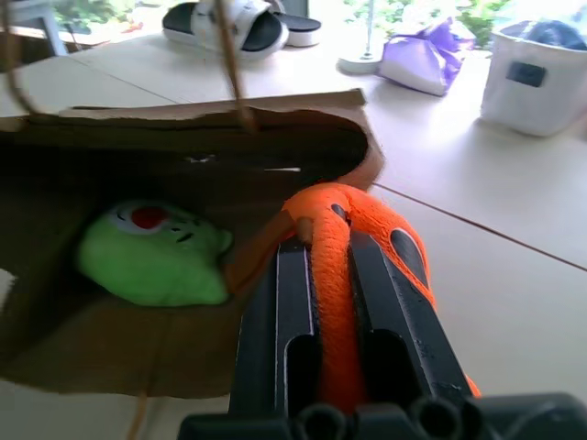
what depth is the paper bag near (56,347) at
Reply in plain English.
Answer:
Around 0.190 metres.
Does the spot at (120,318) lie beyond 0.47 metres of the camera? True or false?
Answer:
False
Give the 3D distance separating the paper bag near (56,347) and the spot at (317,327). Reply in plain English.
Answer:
approx 0.186 metres
